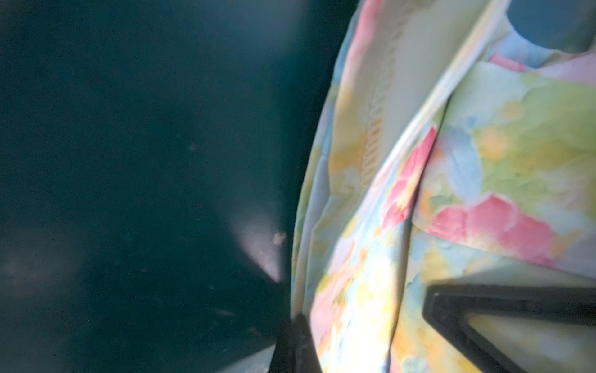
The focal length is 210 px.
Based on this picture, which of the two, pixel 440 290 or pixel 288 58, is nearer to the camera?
pixel 288 58

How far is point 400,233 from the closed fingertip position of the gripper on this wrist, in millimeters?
63

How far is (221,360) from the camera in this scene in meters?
0.082

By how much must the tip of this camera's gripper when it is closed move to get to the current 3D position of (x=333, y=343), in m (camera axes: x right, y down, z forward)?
(0.019, 0.011, 0.001)

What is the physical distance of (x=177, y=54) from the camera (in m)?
0.050

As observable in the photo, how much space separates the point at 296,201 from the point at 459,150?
0.230 ft

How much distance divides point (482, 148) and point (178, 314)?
124mm

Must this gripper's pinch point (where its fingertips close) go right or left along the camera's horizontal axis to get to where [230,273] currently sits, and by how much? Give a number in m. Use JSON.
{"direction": "left", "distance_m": 0.022}

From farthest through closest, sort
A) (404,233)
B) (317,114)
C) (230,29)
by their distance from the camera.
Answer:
1. (404,233)
2. (317,114)
3. (230,29)

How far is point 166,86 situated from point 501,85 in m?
0.114

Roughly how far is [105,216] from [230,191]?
0.031m

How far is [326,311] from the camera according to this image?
0.276ft

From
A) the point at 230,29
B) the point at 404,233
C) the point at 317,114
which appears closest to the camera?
the point at 230,29

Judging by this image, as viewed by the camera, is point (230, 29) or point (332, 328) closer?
point (230, 29)

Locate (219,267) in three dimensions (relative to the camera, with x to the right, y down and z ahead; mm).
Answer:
(-26, 21, 71)

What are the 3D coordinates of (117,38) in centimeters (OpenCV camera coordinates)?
(-3.8, -3.2, 4.4)

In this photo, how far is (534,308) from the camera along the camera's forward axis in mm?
69

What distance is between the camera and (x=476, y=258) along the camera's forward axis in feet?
0.274

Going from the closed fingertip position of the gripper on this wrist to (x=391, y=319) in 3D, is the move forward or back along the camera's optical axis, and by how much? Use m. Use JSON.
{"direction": "forward", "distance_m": 0.019}

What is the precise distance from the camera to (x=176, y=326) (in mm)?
69

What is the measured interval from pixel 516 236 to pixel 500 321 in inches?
1.13

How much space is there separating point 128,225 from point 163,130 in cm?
2.5

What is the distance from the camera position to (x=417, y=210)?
3.85 inches

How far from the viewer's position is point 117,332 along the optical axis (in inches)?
2.38

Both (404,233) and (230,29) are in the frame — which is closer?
(230,29)

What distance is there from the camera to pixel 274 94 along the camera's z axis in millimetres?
65

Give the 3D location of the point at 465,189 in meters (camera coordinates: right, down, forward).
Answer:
(0.069, -0.004, 0.085)
